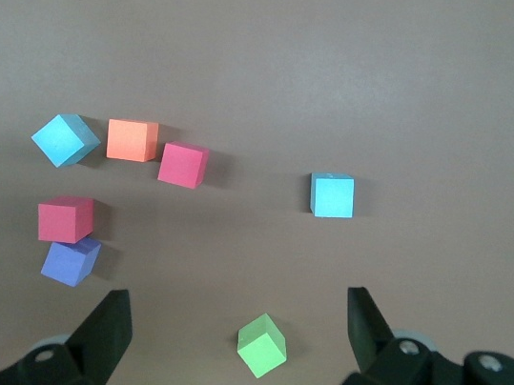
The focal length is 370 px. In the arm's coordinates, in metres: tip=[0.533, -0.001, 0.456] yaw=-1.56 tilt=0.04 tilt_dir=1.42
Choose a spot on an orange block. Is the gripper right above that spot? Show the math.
Orange block: pixel (132, 139)
Spot straight below the gripper: (267, 163)
Offset right in the picture ≈ -0.202 m
Offset up in the picture ≈ 0.047 m
Picture right, in the arm's axes = (cos(yaw), sin(yaw)) = (cos(-1.56), sin(-1.56)) = (0.011, -1.000)
Picture up, in the arm's axes = (-sin(yaw), cos(yaw)) = (1.000, 0.011)
Move = offset right * picture right + offset up * picture up = -0.202 * (0.011, -1.000) + 0.047 * (1.000, 0.011) = (0.045, 0.203) m
Target = tip + move = (0.533, -0.001) + (0.045, 0.203) = (0.578, 0.202) m
Length of the move = sqrt(0.045^2 + 0.203^2) = 0.208 m
Lined up (within 0.02 m)? 0.208 >= 0.02, so no
